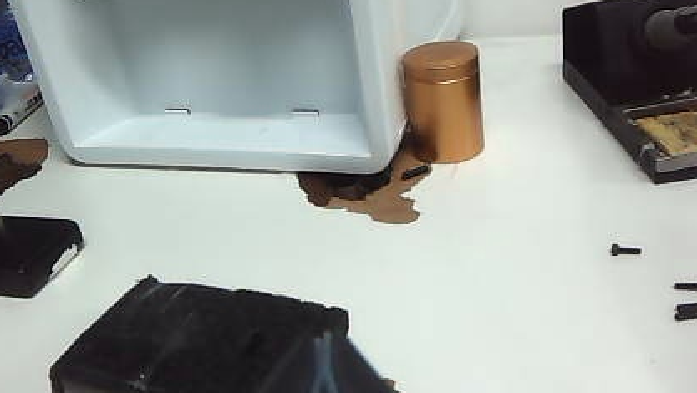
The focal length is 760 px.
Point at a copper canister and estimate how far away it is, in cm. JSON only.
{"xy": [442, 81], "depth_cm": 44.7}
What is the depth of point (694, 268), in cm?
35.6
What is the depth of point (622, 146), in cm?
45.5
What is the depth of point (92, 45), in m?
0.53
